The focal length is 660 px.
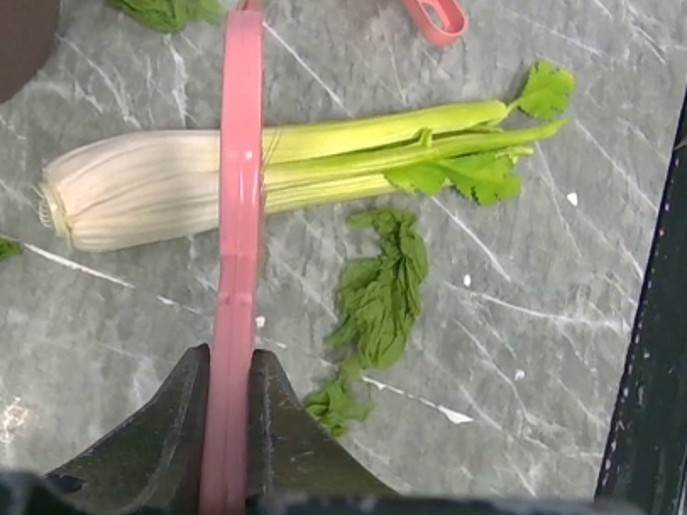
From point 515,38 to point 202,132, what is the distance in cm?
25.6

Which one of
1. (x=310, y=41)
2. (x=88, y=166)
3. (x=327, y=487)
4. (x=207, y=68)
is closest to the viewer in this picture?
(x=327, y=487)

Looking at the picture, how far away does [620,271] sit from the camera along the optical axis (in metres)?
0.49

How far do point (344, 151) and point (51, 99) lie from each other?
0.17m

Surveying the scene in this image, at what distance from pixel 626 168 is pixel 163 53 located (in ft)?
1.11

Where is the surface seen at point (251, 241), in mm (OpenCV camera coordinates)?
(-23, -4, 161)

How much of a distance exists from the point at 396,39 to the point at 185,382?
0.39 metres

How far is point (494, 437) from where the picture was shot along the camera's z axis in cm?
43.3

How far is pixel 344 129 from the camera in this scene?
1.296ft

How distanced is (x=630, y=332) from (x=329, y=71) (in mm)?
277

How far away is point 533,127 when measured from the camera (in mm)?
448

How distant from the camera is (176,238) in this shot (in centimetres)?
37.6

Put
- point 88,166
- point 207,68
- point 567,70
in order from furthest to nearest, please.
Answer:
point 567,70
point 207,68
point 88,166

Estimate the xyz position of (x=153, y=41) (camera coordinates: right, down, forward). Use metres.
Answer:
(-0.114, -0.129, 0.390)

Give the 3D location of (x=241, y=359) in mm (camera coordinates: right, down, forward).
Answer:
(-20, 20, 127)

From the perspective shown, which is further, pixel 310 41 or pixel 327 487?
pixel 310 41

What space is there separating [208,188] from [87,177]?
0.213 feet

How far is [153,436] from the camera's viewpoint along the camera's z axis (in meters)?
0.09

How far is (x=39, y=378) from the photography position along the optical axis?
1.098ft

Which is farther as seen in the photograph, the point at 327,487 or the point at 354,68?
the point at 354,68

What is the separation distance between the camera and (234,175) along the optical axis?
6.35 inches

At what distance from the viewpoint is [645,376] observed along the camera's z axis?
0.48 meters

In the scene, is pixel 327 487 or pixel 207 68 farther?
pixel 207 68
